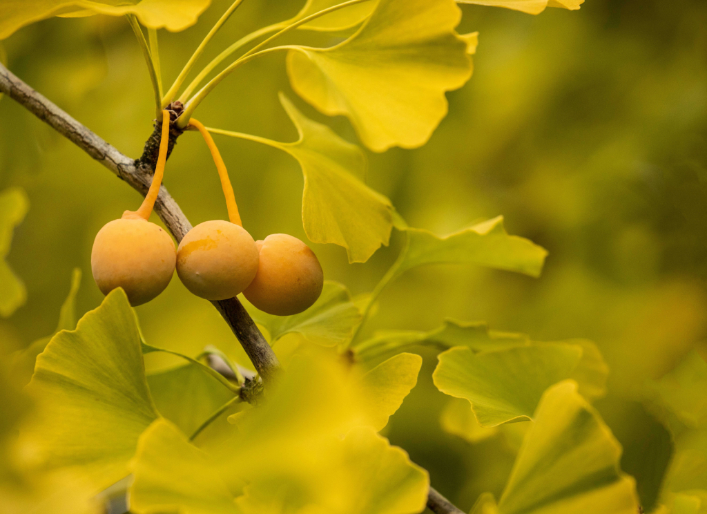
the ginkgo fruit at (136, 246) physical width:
1 inch
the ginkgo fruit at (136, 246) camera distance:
8 inches
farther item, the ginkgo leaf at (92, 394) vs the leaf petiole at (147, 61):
the leaf petiole
